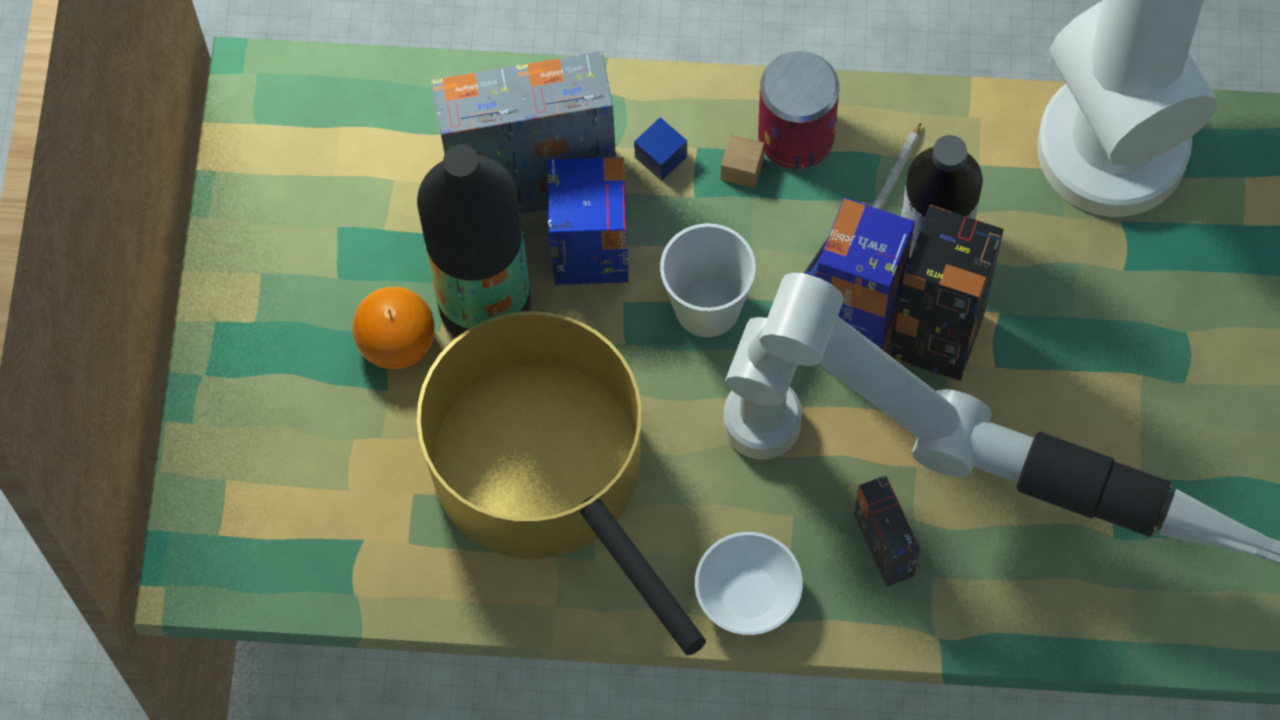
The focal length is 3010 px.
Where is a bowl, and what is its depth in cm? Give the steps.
Pixel: (748, 583)
Endpoints: (695, 583), (801, 583)
Size in pixels = 801 − 695 = 106 px
True size ≈ 9.6 cm
Distance = focal length × true size ÷ size in pixels = 3010 × 9.6 ÷ 106 = 272.6 cm
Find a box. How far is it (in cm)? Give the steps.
Pixel: (588, 220)
Endpoints: (548, 222), (626, 219)
Size in pixels = √((626 − 548)² + (222 − 219)²) = 78 px
True size ≈ 7.1 cm
Distance = focal length × true size ÷ size in pixels = 3010 × 7.1 ÷ 78 = 274.0 cm
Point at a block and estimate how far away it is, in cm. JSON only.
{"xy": [742, 161], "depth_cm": 285.7}
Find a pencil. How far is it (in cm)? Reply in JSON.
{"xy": [896, 168], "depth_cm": 287.9}
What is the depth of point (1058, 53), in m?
2.753
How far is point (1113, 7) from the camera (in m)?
2.586
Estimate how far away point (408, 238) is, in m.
2.871
